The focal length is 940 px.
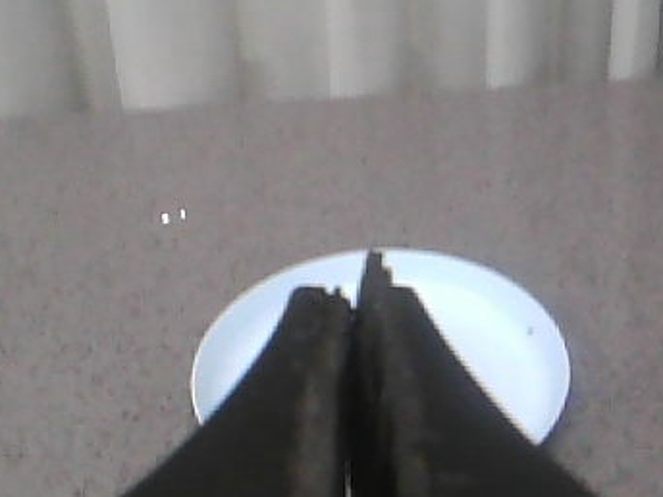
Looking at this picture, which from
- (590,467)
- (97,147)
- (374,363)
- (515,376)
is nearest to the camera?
(374,363)

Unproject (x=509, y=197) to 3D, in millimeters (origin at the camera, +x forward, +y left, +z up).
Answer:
(631, -120, 34)

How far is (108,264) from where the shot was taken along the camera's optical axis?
1.996 ft

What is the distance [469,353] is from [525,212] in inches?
5.59

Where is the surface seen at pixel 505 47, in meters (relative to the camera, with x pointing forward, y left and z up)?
(0.768, -0.145, 0.167)

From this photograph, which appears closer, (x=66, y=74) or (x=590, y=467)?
(x=590, y=467)

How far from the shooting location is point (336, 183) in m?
0.668

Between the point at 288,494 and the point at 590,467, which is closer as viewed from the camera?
the point at 288,494

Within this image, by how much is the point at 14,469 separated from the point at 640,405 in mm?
301

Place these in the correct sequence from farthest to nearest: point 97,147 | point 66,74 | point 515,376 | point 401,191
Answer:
point 66,74 → point 97,147 → point 401,191 → point 515,376

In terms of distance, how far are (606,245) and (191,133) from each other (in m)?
0.344

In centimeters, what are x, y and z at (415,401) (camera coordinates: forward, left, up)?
(9.2, -0.8, -1.4)

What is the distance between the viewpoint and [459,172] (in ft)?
2.185

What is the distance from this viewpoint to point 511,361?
0.497 meters

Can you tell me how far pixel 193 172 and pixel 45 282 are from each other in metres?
0.147

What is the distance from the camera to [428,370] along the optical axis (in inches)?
3.89

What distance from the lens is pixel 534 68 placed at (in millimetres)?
780

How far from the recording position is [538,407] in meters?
0.460

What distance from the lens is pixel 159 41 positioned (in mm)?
765

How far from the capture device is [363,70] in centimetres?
78.2

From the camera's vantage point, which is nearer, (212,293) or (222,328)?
(222,328)

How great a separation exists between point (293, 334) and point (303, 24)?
69.2 cm

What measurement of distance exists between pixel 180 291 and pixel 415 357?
1.592ft
